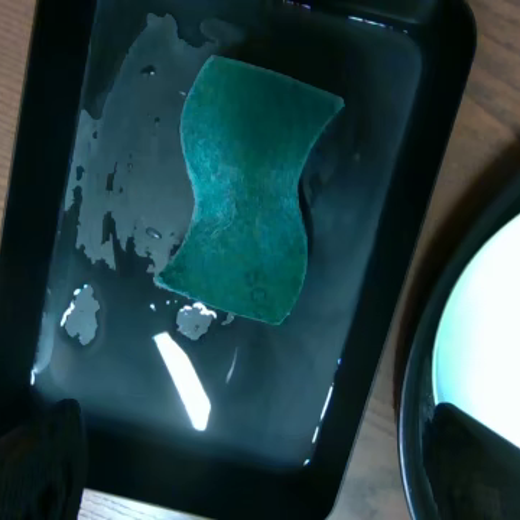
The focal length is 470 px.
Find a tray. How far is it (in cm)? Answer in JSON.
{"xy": [226, 445], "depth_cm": 27.2}
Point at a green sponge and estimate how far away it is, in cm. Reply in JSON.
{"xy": [257, 116], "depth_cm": 21.6}
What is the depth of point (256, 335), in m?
0.261
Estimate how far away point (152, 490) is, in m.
0.248
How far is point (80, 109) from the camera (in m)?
0.244
